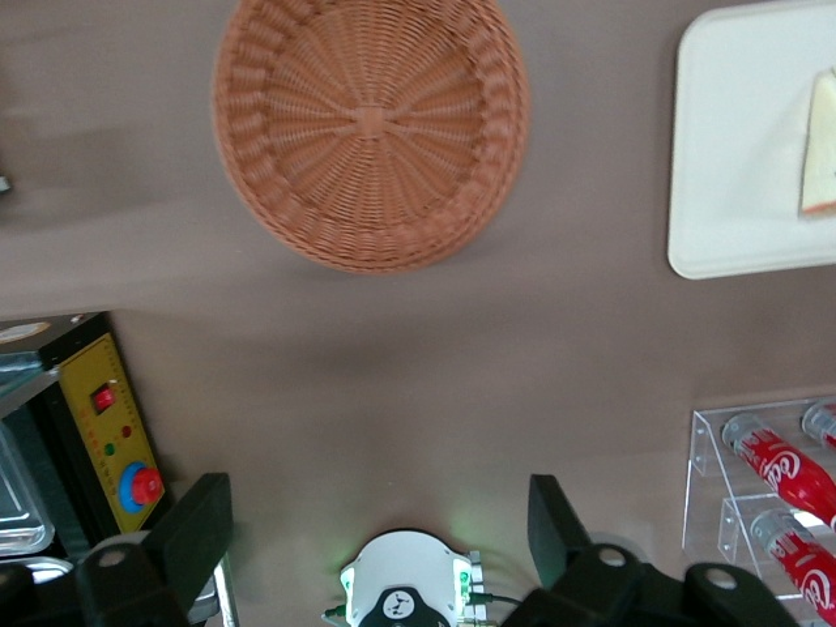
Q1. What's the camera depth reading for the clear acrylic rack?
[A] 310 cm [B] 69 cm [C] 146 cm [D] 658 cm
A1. [B] 69 cm

